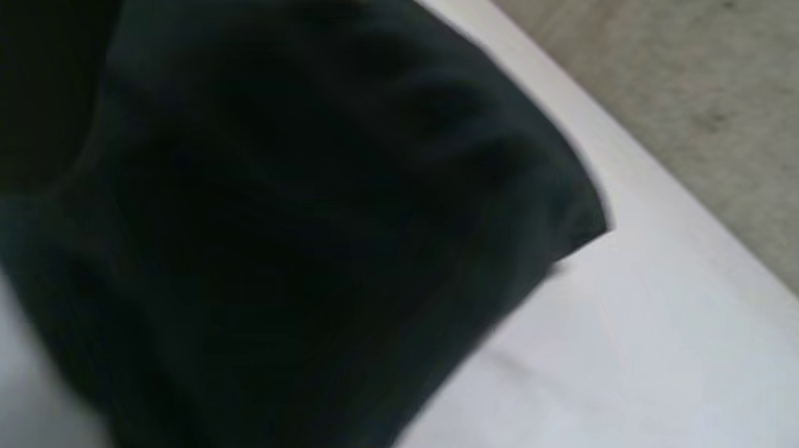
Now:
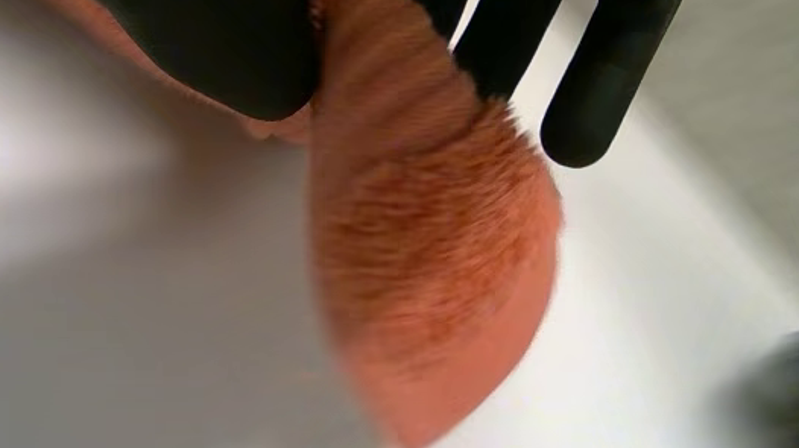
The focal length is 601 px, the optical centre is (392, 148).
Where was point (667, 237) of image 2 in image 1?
[757, 330]
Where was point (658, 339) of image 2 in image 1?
out of view
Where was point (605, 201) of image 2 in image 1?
[698, 302]
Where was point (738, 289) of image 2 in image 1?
out of view
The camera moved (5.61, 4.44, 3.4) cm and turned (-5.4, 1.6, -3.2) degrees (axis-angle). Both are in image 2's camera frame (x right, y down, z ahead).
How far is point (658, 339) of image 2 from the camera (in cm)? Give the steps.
Match in image 1: out of view, so can't triangulate
Estimated depth ≈ 31.4 cm
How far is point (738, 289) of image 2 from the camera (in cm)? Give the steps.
Match in image 1: out of view, so can't triangulate
Estimated depth ≈ 47.2 cm
